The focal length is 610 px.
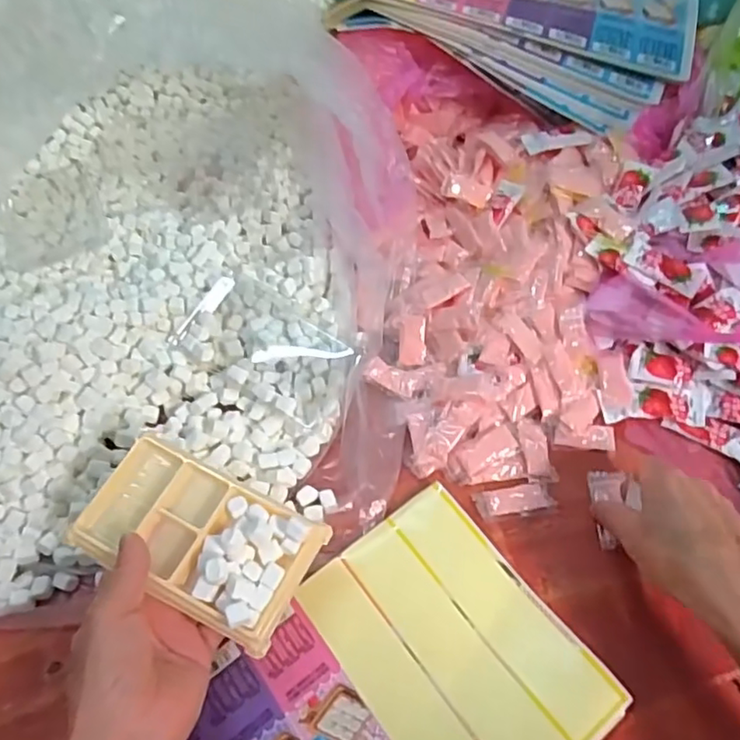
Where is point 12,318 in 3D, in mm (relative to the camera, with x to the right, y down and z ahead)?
(-262, -38, 449)

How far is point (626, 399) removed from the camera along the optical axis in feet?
1.492

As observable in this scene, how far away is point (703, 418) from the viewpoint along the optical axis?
1.461ft

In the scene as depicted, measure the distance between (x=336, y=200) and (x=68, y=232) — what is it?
238 mm

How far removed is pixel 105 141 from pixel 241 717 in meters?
0.537

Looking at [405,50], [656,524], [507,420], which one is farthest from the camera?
[405,50]

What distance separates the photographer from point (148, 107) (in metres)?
0.632

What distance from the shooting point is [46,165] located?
596mm

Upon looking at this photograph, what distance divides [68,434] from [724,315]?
0.479 m

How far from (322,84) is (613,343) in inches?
12.57

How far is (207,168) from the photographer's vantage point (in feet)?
2.039

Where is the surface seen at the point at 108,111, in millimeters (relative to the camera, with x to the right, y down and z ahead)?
(-264, -261, 620)

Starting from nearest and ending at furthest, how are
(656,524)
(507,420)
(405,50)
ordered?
(656,524)
(507,420)
(405,50)

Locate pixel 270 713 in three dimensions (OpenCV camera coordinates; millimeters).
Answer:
(-59, 202, 361)

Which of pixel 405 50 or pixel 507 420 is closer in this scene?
pixel 507 420

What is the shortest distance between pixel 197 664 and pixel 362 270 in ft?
1.033

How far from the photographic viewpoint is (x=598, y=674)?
35.9 centimetres

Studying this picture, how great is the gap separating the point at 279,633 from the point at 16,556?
180mm

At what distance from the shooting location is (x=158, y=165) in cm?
62.3

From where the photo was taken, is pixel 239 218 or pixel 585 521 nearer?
pixel 585 521

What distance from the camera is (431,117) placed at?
61.5cm

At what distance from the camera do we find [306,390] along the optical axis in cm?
46.7

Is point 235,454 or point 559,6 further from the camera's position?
point 559,6
